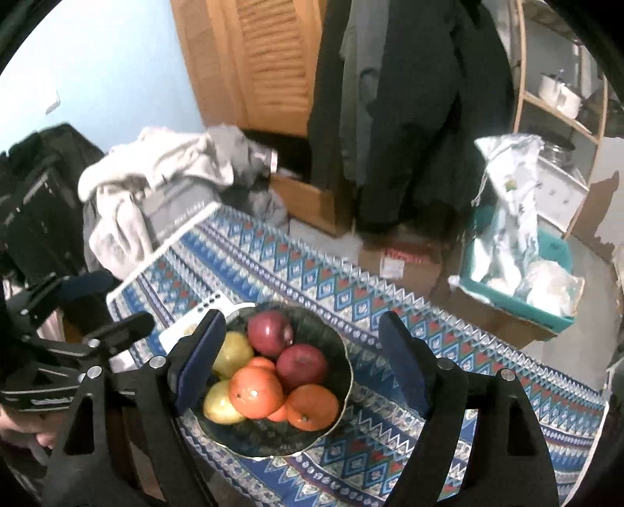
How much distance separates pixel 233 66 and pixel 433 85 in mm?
684

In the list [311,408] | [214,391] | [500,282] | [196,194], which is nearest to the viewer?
[311,408]

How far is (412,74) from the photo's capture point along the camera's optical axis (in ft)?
1.05

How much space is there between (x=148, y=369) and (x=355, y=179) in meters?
0.60

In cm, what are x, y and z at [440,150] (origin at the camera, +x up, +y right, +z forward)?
(23.9, 32.4, 45.9)

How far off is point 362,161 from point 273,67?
422 mm

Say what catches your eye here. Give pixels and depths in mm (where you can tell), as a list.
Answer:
- teal crate (518, 304)
- dark patterned bowl (335, 351): 308 mm
- white board (183, 327): 394 mm
- blue patterned tablecloth (390, 460)

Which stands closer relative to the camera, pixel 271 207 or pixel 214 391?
pixel 214 391

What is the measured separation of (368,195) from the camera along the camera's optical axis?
53.8 cm

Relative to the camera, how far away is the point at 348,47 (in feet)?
1.21

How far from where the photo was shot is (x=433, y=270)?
0.64 metres

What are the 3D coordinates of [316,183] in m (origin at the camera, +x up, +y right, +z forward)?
(0.198, 0.042, 0.675)

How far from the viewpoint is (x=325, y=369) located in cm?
29.4

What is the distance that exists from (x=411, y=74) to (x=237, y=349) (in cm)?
55.6

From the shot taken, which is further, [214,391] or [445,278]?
[445,278]

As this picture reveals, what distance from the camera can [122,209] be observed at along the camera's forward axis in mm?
447

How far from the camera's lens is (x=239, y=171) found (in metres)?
0.78

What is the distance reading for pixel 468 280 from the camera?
1.320 feet
